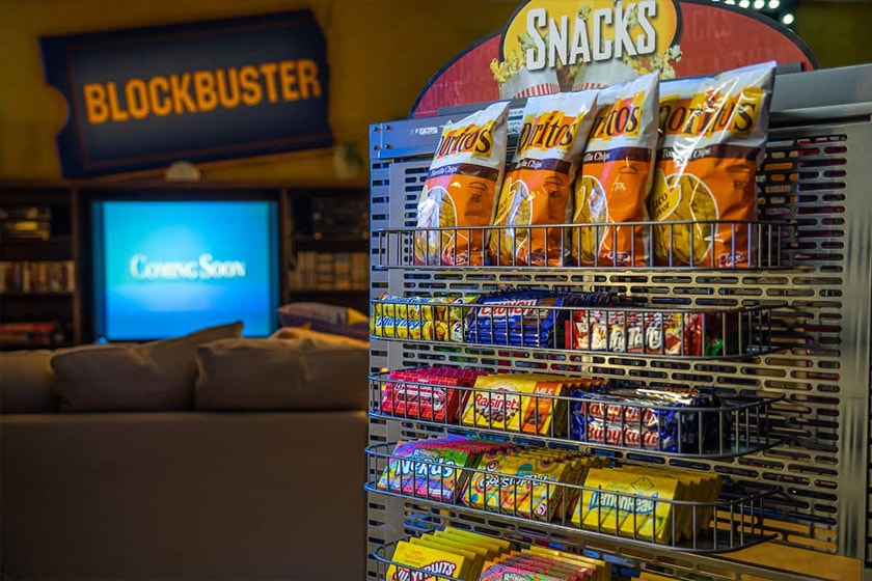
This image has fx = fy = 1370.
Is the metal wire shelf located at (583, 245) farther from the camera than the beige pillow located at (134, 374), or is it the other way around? the beige pillow
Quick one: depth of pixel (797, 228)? about 2.03 m
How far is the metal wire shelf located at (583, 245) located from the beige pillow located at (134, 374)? about 2.43 m
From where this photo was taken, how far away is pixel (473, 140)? about 2.18 m
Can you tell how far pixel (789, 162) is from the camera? about 2.04 m
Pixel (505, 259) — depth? about 2.15 m
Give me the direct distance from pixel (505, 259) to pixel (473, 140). about 0.20 m
